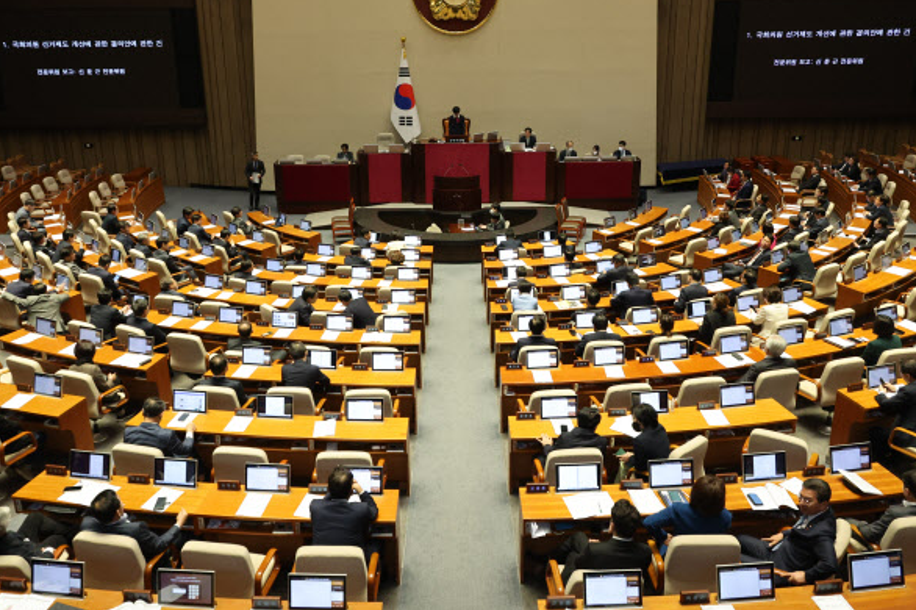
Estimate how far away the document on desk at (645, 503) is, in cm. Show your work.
Endpoints: (626, 490), (664, 508)
Real span ≈ 31.0 cm
Apparent span = sqrt((664 - 626)^2 + (508 - 490)^2) = 42 px
Focal length ≈ 770 px
Depth = focal length * real span / apparent span = 770 * 31.0 / 42 = 568.3 cm
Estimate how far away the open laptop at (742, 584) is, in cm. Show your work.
Endpoints: (716, 584), (773, 580)
Real span ≈ 34.3 cm
Apparent span = sqrt((773 - 716)^2 + (584 - 580)^2) = 57 px
Depth = focal length * real span / apparent span = 770 * 34.3 / 57 = 463.4 cm
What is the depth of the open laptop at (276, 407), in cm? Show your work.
Endpoints: (256, 406), (293, 406)
Real span ≈ 34.8 cm
Apparent span = 293 - 256 = 37 px
Depth = focal length * real span / apparent span = 770 * 34.8 / 37 = 724.2 cm
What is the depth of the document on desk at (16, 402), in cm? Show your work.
Endpoints: (0, 406), (37, 395)
Real span ≈ 39.2 cm
Apparent span = sqrt((37 - 0)^2 + (406 - 395)^2) = 39 px
Depth = focal length * real span / apparent span = 770 * 39.2 / 39 = 773.9 cm
